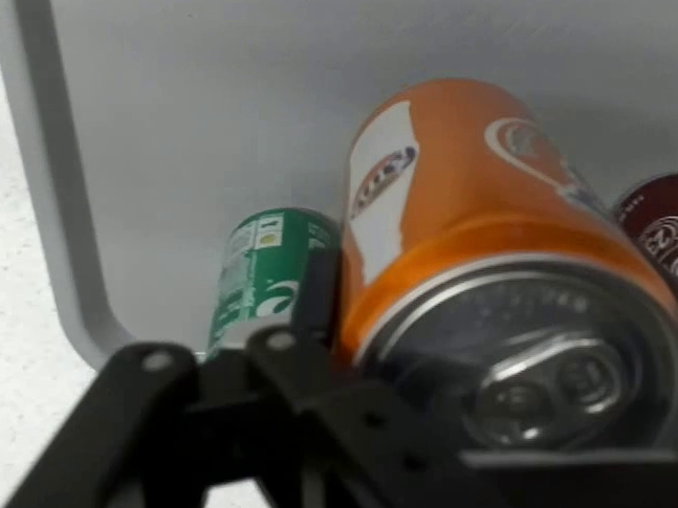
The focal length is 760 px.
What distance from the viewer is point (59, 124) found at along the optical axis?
32.3 centimetres

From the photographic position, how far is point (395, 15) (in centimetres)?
30.5

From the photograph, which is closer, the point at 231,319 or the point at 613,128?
the point at 231,319

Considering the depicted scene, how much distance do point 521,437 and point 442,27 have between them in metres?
0.21

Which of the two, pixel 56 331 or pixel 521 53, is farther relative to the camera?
pixel 56 331

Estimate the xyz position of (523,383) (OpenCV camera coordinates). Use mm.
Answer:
(31, 22, 130)

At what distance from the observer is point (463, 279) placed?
0.12m

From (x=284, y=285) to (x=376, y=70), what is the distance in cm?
9.9

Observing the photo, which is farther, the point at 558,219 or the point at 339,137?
the point at 339,137

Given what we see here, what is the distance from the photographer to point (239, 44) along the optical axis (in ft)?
1.02

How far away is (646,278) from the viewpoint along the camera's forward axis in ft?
0.41

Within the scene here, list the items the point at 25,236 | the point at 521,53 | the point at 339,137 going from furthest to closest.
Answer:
the point at 25,236 > the point at 339,137 > the point at 521,53

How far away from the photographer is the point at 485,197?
13.4cm

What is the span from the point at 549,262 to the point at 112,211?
0.27 metres

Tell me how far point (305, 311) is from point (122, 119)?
21.9 cm

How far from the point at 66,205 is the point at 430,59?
0.17 metres

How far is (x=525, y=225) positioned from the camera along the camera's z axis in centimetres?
12.4

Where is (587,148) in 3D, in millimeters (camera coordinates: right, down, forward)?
(111, -48, 341)

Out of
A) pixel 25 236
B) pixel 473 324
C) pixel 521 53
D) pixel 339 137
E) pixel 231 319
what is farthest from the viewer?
pixel 25 236

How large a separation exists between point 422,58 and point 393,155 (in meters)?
0.16

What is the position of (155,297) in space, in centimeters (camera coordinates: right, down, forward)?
(-9.2, 2.2, 38.3)

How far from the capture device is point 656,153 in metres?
0.34

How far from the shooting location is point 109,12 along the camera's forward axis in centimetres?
30.2
